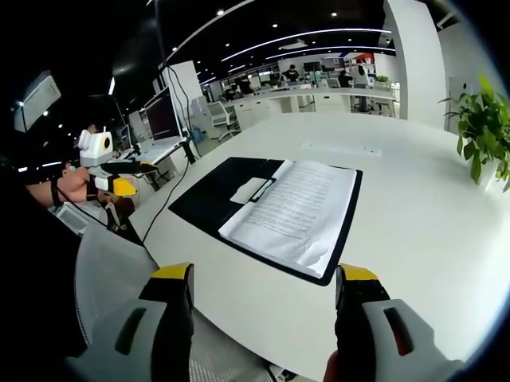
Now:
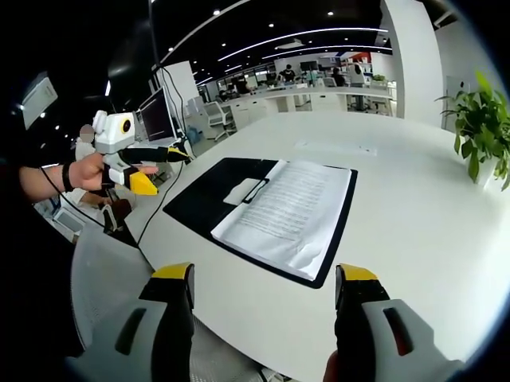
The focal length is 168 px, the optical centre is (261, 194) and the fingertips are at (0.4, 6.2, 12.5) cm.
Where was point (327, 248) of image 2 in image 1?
[333, 246]
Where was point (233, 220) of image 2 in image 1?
[240, 219]
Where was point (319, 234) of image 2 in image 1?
[326, 232]
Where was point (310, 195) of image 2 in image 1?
[316, 194]
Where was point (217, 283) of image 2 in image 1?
[223, 281]
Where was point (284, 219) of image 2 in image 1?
[292, 217]
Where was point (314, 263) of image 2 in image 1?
[321, 260]
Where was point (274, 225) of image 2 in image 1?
[282, 224]
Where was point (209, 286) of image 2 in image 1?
[215, 284]
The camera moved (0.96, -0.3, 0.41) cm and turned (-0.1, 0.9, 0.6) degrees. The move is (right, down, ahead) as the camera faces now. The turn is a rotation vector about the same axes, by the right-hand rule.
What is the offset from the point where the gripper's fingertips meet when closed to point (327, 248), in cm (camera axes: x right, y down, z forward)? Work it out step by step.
Same point in image 1: (333, 246)
Lens distortion: small
With the camera's turn undone = (333, 246) rotated by (0.1, -0.9, -0.6) degrees = (330, 245)
Parallax in x = 330 - 327 = 3 px, too small to triangulate
Depth by eye: about 24.2 cm
Right of the camera: about 10.3 cm
Down from the camera: about 8.6 cm
Offset = (right, down, depth) - fingertips = (10.3, 8.6, 24.2) - (0.4, 6.2, 12.5) = (9.9, 2.4, 11.7) cm
Between the fingers? no
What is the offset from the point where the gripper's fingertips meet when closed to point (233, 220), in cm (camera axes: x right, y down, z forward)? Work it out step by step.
Same point in image 1: (240, 219)
Lens distortion: small
With the camera's turn undone = (240, 219) rotated by (0.1, -0.9, -0.6) degrees = (238, 219)
Parallax in x = 238 - 233 = 5 px, too small to triangulate
Depth by eye: about 34.1 cm
Right of the camera: about -5.9 cm
Down from the camera: about 5.4 cm
Offset = (right, down, depth) - fingertips = (-5.9, 5.4, 34.1) - (0.4, 6.2, 12.5) = (-6.3, -0.8, 21.6) cm
Between the fingers? no
